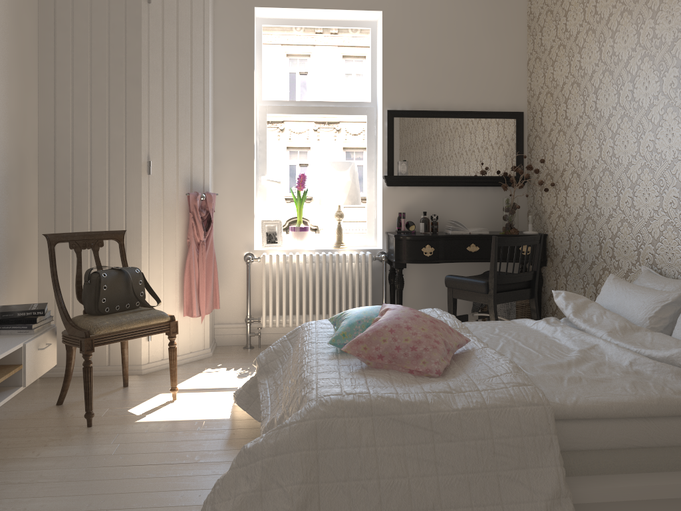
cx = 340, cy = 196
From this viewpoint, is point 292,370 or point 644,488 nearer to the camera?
point 644,488

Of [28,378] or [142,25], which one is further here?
[142,25]

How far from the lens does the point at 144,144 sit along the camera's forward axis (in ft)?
11.9

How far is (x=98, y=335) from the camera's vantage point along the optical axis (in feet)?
9.28

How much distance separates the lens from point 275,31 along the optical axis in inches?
181

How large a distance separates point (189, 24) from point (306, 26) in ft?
3.49

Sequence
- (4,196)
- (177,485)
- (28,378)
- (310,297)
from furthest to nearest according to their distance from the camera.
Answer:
(310,297) > (4,196) > (28,378) > (177,485)

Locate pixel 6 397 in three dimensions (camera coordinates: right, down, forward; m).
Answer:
(-1.39, 0.84, 2.44)

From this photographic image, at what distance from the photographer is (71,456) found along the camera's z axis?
96.6 inches

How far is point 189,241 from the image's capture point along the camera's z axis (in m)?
3.80

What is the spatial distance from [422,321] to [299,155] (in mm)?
2714

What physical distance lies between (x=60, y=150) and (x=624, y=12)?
335 centimetres

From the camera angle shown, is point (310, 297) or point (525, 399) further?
point (310, 297)

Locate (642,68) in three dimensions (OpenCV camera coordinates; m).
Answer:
(1.58, -0.67, 3.06)

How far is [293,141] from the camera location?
4.59m

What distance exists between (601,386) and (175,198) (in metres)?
2.76

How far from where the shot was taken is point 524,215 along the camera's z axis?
4508 mm

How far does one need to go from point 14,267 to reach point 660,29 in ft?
11.8

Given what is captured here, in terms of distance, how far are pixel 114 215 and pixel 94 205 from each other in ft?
0.45

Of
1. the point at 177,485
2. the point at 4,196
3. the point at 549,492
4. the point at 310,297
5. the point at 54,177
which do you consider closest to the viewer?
the point at 549,492

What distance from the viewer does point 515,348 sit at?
2.34 meters

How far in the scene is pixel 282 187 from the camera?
15.0ft

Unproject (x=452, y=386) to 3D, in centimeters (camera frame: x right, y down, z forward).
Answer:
(34, 57, 176)
